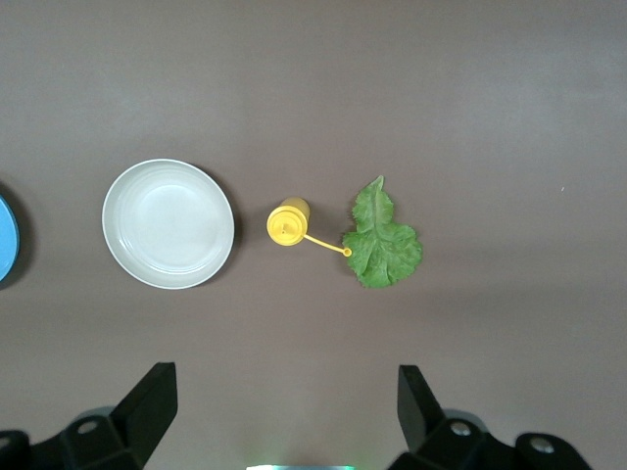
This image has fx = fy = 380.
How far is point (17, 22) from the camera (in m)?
0.533
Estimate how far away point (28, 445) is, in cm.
11.0
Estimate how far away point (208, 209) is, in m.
0.578
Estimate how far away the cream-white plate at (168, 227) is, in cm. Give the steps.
True size ≈ 19.7 cm
Edge pixels: (102, 223), (233, 223)
Size in the image = 233 - 102 = 131 px
Distance from the camera = focal length × true size / size in the image = 380 × 19.7 / 131 = 57.1 cm
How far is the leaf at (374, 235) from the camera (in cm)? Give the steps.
True size ≈ 13.7 cm
Edge pixels: (355, 204), (400, 279)
Size in the image = √((400 - 355)² + (279 - 204)²) = 87 px
Distance from the camera = focal length × true size / size in the image = 380 × 13.7 / 87 = 59.8 cm
